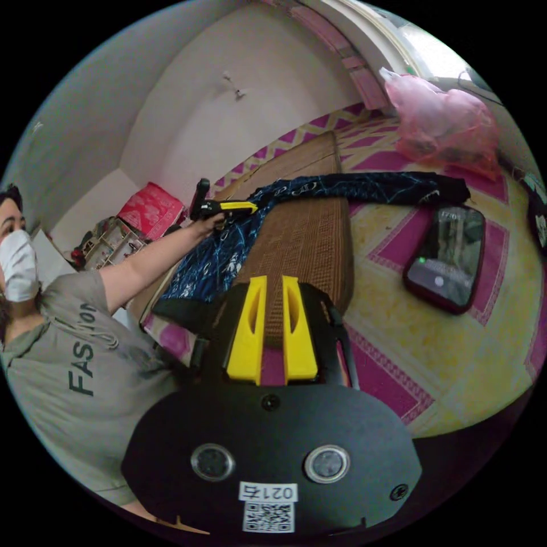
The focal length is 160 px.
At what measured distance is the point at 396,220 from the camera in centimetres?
26.5

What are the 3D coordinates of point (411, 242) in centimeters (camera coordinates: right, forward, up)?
(24.2, 22.1, 6.3)

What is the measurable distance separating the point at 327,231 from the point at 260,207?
1.321 feet

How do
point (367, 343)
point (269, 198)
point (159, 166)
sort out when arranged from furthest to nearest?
point (159, 166), point (269, 198), point (367, 343)

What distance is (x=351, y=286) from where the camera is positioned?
0.233 meters

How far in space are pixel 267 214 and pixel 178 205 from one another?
3.342 metres

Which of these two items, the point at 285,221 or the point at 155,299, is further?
the point at 155,299

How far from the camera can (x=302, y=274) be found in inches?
12.34

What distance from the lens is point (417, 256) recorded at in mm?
188

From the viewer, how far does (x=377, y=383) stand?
0.500ft

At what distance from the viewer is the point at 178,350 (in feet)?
1.474

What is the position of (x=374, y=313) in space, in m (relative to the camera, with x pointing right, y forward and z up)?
(0.143, 0.205, -0.051)

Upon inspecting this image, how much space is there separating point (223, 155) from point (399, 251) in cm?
276.1

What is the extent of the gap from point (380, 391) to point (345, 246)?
0.798 feet

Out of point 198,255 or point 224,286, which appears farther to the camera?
point 198,255

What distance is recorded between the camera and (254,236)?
543 mm

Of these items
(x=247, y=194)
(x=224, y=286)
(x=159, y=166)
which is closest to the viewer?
(x=224, y=286)

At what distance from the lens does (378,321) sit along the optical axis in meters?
0.196

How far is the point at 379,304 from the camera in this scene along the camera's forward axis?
20.8 cm

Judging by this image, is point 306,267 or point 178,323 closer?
point 306,267

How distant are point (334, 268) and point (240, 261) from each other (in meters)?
0.300

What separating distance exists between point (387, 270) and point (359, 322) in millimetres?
99

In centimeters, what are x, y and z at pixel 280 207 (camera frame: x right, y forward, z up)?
(1.9, 59.7, 27.8)
